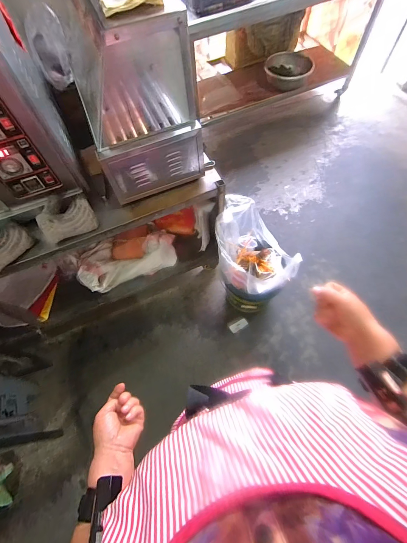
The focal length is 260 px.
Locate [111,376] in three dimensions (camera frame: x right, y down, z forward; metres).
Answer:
(-0.488, 0.556, 1.355)

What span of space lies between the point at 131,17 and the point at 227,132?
1.56m

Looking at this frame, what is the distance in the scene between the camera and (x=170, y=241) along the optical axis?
138.9 cm

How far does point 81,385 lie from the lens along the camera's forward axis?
1.33 m

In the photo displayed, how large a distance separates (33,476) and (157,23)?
1751 mm

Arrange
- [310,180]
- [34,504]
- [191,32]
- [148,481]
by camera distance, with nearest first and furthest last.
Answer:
[148,481], [34,504], [191,32], [310,180]

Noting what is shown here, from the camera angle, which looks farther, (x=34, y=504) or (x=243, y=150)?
(x=243, y=150)

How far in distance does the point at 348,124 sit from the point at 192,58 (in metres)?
1.50

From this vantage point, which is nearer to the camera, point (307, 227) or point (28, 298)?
point (28, 298)

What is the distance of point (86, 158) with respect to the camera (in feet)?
3.52

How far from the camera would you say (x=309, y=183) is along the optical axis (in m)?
1.92

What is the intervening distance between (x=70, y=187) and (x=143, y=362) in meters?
0.94

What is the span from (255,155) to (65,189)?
5.621ft

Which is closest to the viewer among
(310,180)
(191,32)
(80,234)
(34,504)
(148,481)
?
(148,481)

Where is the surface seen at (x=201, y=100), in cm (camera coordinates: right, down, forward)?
(-1.6, -132.8, 199.2)

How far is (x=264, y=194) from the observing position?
187.4 cm

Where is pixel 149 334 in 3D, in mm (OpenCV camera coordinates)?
(-302, 354, 1451)

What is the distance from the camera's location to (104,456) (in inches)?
15.66

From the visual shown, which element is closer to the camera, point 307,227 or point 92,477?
point 92,477

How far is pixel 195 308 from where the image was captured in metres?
1.50

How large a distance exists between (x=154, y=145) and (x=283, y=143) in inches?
67.74

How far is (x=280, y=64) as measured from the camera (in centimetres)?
200.2

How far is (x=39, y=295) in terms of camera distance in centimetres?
138.4
